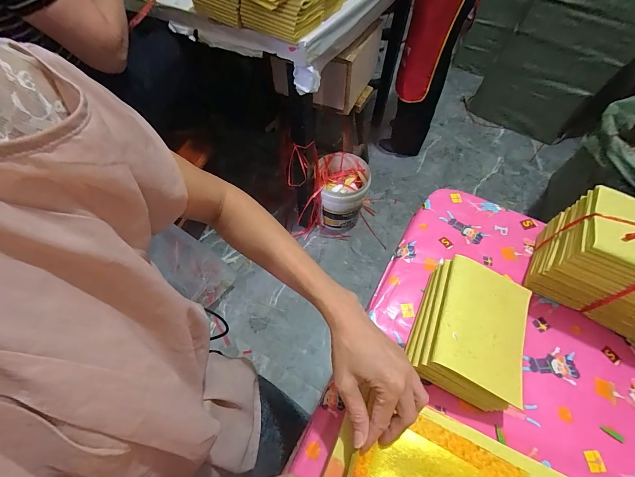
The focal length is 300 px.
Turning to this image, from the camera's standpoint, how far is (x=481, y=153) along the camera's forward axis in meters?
1.645

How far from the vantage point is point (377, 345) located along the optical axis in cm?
29.6

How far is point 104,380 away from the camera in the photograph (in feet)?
0.586

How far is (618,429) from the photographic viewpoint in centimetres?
36.2

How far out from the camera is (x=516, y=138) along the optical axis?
1669mm

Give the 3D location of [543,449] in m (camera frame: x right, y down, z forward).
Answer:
(0.268, 0.250, 0.352)

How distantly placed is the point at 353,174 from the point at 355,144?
0.948 feet

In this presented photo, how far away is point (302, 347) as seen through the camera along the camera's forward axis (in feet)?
3.728

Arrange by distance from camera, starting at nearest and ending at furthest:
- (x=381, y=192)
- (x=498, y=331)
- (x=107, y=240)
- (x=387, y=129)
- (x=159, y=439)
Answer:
(x=107, y=240), (x=159, y=439), (x=498, y=331), (x=381, y=192), (x=387, y=129)

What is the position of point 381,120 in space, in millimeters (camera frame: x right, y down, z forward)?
(372, -681, 1716)

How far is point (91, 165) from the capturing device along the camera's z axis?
0.568 feet

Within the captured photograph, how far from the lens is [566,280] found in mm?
405

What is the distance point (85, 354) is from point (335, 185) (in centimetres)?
117.5

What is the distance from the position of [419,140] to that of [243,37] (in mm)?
1176

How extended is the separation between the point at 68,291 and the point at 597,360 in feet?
1.938

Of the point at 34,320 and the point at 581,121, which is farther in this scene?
the point at 581,121

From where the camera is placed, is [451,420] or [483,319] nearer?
[451,420]

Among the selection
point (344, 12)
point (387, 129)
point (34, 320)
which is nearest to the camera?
point (34, 320)

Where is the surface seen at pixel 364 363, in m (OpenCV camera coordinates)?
(0.046, 0.121, 0.288)

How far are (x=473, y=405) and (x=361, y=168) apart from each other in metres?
1.054

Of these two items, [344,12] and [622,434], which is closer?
[622,434]

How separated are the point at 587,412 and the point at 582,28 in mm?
1509

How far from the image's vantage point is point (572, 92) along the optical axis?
4.599 feet
